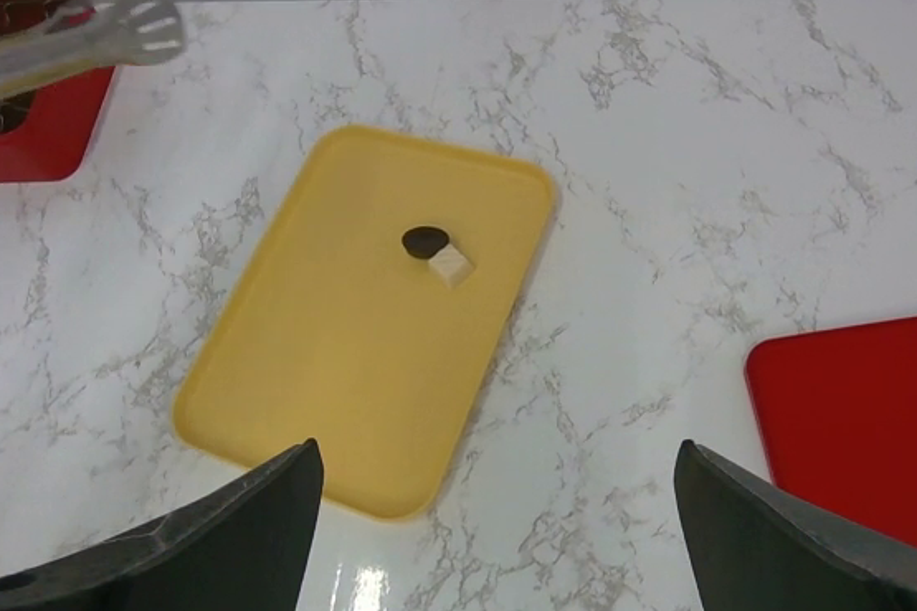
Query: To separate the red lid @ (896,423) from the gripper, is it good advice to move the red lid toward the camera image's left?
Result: No
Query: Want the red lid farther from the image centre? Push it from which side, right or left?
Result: Left
